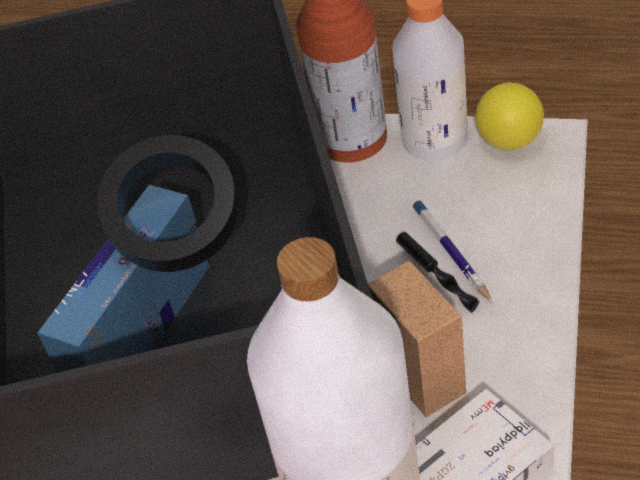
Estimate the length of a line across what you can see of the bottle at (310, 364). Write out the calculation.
True size ≈ 8.5 cm
Opposite edges: (249, 372), (403, 353)
Size in pixels = √((403 - 249)² + (372 - 353)²) = 155 px
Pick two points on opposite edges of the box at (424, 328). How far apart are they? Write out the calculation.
True size ≈ 11.5 cm
Opposite edges: (401, 265), (452, 401)
Size in pixels = √((452 - 401)² + (401 - 265)²) = 145 px
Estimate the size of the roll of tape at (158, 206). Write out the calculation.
True size ≈ 10.6 cm
Opposite edges: (102, 225), (233, 182)
Size in pixels = √((233 - 102)² + (225 - 182)²) = 138 px
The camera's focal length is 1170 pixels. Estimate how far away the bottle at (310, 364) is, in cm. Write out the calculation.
Distance = focal length · true size / size in pixels = 1170 · 8.5 / 155 = 64.2 cm
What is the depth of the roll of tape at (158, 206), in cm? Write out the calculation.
Distance = focal length · true size / size in pixels = 1170 · 10.6 / 138 = 89.9 cm
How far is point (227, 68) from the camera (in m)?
1.085
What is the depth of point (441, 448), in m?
0.837
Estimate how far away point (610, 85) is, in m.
2.208
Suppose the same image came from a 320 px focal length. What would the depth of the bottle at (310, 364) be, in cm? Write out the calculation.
Distance = focal length · true size / size in pixels = 320 · 8.5 / 155 = 17.5 cm
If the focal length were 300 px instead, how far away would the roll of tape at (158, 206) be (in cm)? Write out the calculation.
Distance = focal length · true size / size in pixels = 300 · 10.6 / 138 = 23.0 cm
